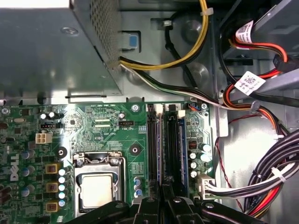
* **deeper of the socket seen at (95, 186) and the point at (260, 192):** socket seen at (95, 186)
* **farthest of the point at (272, 175) and the point at (99, 98):** point at (99, 98)
* **true distance the point at (272, 175) to the socket seen at (95, 186) (metres):** 0.155
* **estimated 3D distance, the point at (99, 98) to the point at (260, 192) (metres):** 0.168
* **the point at (158, 120) vs the point at (215, 11) nearer:** point at (158, 120)
* **the point at (132, 55) / the point at (95, 108) distance (metres):** 0.073
* **the point at (95, 108) depth estimate (metres):** 0.192
